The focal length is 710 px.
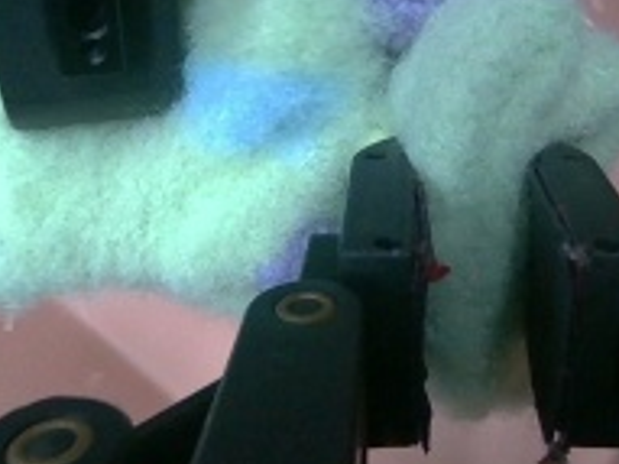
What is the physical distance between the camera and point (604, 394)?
0.075 metres

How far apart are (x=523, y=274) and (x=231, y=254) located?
0.038 m

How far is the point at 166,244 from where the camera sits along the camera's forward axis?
96mm

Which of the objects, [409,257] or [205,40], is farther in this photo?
[205,40]

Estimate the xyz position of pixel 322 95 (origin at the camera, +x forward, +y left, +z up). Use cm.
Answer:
(9.6, -0.2, 1.9)

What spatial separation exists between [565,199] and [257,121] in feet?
0.136

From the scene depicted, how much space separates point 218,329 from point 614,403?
0.149 m

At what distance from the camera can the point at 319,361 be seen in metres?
0.063

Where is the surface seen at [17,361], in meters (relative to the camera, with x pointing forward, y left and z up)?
(0.213, 0.081, -0.036)

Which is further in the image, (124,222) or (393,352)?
(124,222)

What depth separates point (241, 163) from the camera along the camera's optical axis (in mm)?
96

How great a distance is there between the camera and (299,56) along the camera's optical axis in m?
0.095

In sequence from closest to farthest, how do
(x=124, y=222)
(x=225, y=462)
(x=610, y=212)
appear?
(x=225, y=462), (x=610, y=212), (x=124, y=222)

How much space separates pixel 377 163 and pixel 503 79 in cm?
2.0

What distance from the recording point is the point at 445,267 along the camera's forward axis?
0.288 ft

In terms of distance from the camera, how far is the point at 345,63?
0.096 meters

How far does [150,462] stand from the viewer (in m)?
0.067

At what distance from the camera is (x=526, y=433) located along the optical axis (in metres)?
0.164

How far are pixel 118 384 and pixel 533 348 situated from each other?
16.1 cm

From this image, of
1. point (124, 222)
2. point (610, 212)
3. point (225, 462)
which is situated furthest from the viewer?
point (124, 222)

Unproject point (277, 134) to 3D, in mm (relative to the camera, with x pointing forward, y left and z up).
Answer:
(96, 4, 13)

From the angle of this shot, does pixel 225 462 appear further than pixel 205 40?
No
